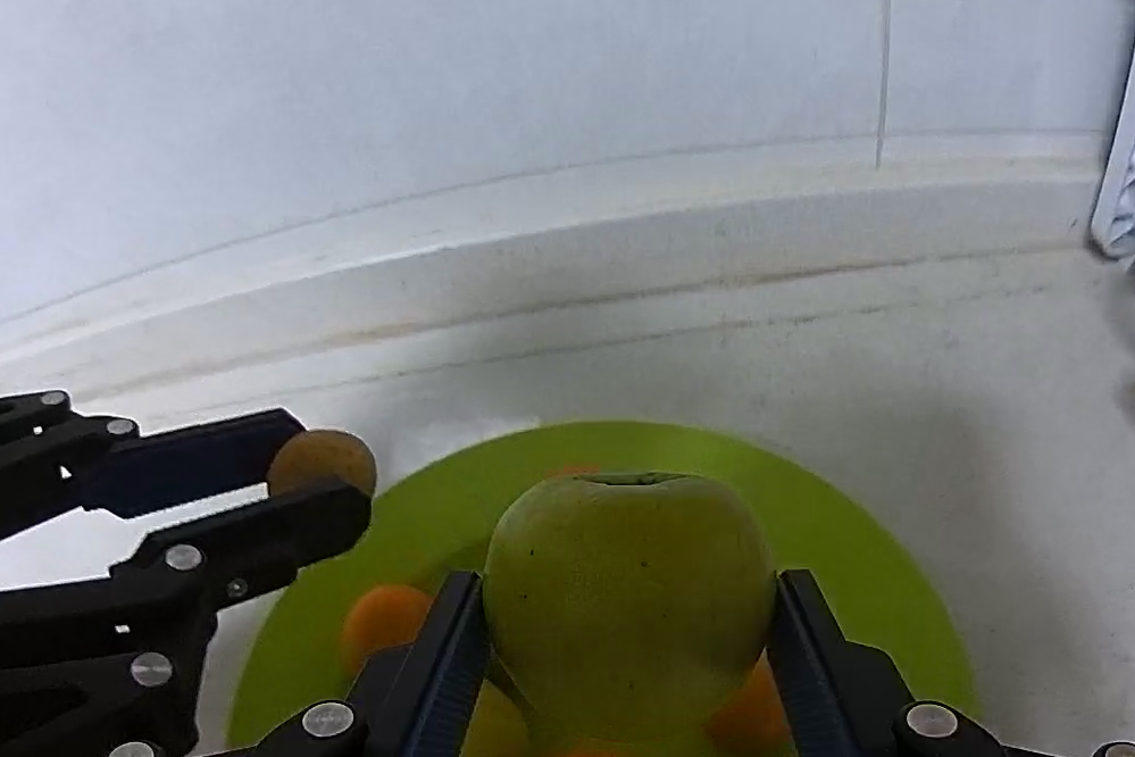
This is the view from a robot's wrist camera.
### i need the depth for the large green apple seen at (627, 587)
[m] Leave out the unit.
0.101

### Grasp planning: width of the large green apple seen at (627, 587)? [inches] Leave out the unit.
1.8

